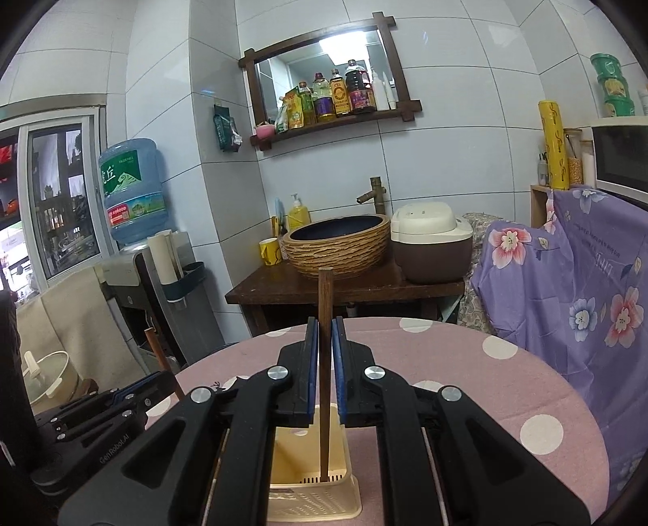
1. which is nearer, pixel (263,168) or pixel (137,221)
pixel (137,221)
2. Kindly provide the distance between pixel (271,238) and pixel (137,221). I need it in inches. Number only.
25.0
3. How far into the scene is pixel (230,255), counting from the camera? I need it in inches. Number only.
35.7
4. What depth would a depth sensor at the camera report for pixel (373,95)? I need it in inches. Number only.
31.6
5. i need the depth for pixel (271,238)
I need it in inches. Number only.
46.3
6. What's the distance between pixel (220,298) and pixel (230,255)? I need it in inches. Number only.
7.4
7. Pixel (206,269) — depth? I need it in inches. Number only.
35.9
